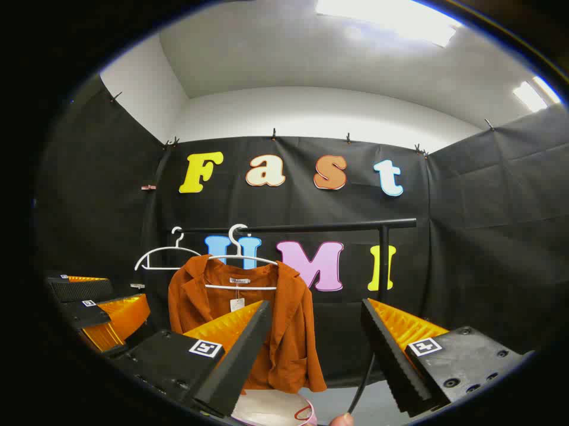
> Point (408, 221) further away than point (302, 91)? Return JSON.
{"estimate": false}
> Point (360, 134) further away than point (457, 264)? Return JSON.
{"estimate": true}
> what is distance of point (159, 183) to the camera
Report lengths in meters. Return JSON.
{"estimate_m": 1.038}
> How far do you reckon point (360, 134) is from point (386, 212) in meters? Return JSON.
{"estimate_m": 0.842}
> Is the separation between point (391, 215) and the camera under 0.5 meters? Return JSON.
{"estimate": false}
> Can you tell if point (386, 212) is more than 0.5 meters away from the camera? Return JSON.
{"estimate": true}
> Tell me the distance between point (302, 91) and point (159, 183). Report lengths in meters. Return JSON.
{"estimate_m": 1.658}
